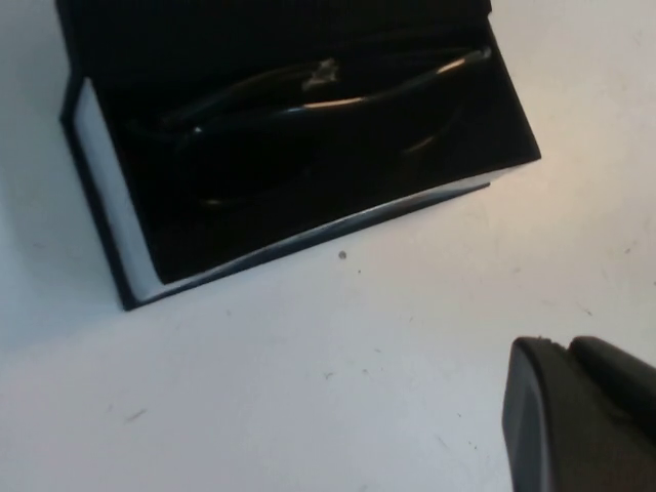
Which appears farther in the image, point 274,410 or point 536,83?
point 536,83

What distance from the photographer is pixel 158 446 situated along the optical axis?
0.213m

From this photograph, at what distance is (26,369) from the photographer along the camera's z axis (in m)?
0.205

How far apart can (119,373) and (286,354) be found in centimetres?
5.9

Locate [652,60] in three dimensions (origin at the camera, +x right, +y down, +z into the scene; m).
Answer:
(0.192, -0.113, 0.364)

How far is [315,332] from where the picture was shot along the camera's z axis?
24.0 cm

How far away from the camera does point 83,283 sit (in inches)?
8.56

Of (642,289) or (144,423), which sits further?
(642,289)

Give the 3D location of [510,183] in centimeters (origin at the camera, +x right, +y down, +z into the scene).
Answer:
(9.0, -3.4, 29.9)

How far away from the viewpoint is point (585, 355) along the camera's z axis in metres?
0.102

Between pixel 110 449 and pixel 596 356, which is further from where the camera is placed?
pixel 110 449

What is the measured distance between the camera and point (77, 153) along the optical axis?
0.224 m

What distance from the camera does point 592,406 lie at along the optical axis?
8.3 cm

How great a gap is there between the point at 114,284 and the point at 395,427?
0.121 metres

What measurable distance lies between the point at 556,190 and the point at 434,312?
10.0 cm

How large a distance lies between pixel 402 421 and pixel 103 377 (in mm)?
115

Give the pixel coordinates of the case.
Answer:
(113, 204)

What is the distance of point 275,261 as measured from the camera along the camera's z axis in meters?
0.239
